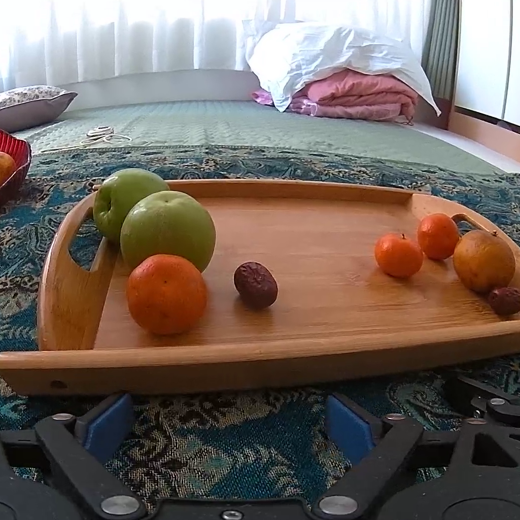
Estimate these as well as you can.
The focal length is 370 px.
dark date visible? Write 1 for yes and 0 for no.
1
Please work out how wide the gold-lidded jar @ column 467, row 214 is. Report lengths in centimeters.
Not visible
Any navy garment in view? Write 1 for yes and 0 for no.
0
